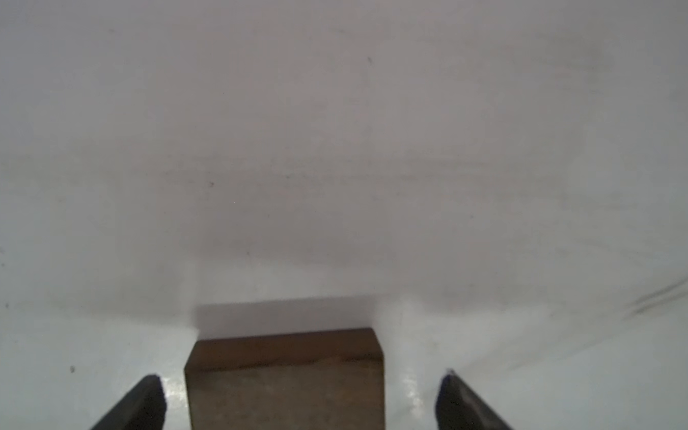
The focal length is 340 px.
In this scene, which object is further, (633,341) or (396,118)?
(633,341)

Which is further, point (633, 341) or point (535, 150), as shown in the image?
point (633, 341)

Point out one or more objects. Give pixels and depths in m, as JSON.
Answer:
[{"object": "block", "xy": [286, 394], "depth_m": 0.103}]

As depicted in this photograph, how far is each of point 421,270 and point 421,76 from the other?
5.7cm

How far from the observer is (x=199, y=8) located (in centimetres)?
8.9

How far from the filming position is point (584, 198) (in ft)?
0.393

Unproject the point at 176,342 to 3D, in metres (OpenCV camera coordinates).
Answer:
(-0.057, 0.040, 0.110)

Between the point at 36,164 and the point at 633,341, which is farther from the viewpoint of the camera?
the point at 633,341

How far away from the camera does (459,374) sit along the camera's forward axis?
128mm

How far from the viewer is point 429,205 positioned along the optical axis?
0.112 meters

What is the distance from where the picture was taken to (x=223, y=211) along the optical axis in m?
0.102

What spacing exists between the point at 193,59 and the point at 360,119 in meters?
0.051

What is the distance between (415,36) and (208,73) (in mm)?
61

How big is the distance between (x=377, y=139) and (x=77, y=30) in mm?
91

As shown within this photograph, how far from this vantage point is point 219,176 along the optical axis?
10.0 centimetres

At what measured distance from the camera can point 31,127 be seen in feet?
0.287

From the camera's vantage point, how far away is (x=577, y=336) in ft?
0.429

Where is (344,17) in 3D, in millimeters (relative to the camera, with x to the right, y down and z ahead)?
(0, -53, 96)
